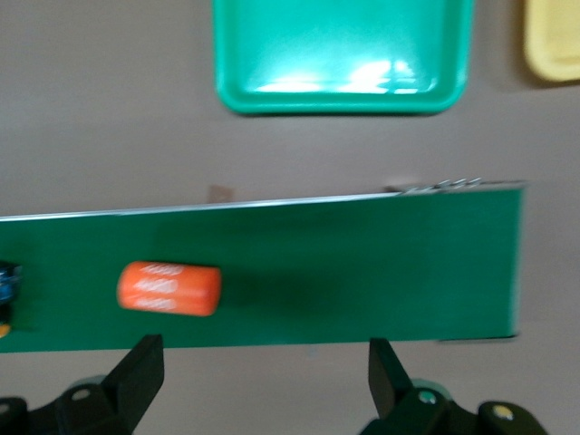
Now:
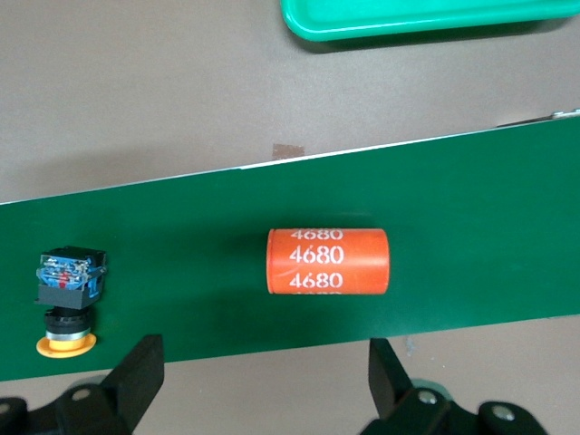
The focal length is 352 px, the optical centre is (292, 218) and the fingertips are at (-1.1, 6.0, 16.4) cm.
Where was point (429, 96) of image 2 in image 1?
[335, 158]
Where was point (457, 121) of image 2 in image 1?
[356, 179]
